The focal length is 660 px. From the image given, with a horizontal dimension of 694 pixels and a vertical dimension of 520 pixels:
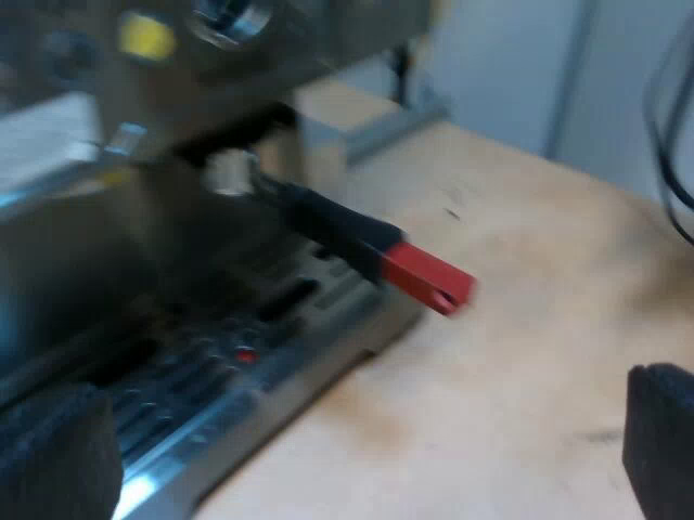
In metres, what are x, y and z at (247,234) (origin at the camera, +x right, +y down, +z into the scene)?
(-0.085, -0.033, 0.514)

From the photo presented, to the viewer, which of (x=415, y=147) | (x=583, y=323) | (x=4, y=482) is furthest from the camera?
(x=415, y=147)

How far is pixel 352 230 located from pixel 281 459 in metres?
0.166

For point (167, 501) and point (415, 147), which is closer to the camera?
point (167, 501)

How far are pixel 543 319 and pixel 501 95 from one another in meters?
0.977

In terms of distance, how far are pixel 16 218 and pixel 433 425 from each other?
28.3cm

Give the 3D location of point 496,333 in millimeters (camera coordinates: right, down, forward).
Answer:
(109, 44, 513)

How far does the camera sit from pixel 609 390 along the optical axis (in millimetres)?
468

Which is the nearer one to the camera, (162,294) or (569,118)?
(162,294)

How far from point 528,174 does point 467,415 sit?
0.345 metres

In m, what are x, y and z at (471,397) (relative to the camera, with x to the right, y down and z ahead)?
(0.081, 0.085, 0.461)

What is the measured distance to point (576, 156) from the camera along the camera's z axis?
143.7cm

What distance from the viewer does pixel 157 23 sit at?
0.247 metres

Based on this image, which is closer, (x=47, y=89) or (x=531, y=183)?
(x=47, y=89)

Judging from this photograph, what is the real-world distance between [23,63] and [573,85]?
1294mm

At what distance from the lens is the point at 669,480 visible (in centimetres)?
10.6

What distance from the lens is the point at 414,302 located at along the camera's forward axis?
493mm

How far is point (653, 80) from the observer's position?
1261 millimetres

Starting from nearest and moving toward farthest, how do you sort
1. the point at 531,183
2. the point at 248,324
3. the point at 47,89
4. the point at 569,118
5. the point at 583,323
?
the point at 47,89
the point at 248,324
the point at 583,323
the point at 531,183
the point at 569,118

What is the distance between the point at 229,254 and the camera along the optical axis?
19.50 inches

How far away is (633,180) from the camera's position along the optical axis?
1.390m

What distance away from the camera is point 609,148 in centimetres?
138.4

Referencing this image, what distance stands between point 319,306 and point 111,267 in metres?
0.137
